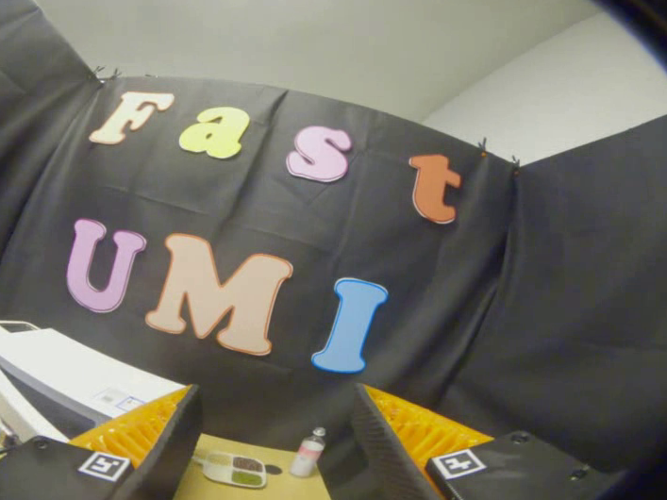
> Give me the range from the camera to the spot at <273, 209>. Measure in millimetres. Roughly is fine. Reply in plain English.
Measured from the camera, the spot at <273, 209> is 832 millimetres away.
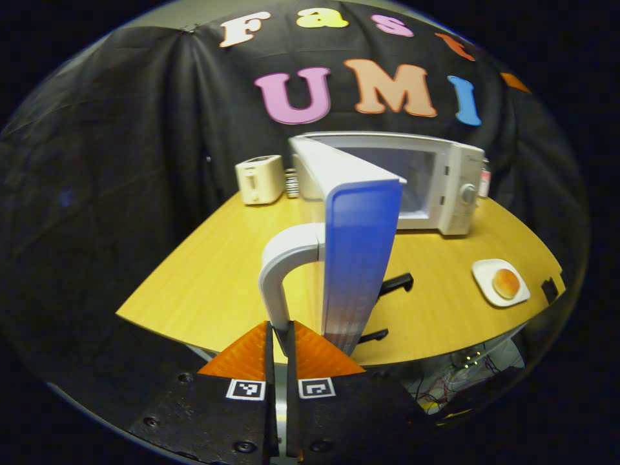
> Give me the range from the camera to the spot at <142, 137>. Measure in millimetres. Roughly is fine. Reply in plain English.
Measured from the camera, the spot at <142, 137> is 438 millimetres away.
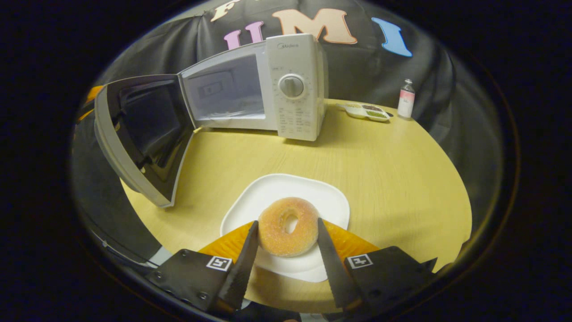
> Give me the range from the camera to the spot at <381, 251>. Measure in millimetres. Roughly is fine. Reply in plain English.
Measured from the camera, the spot at <381, 251> is 62 millimetres away.
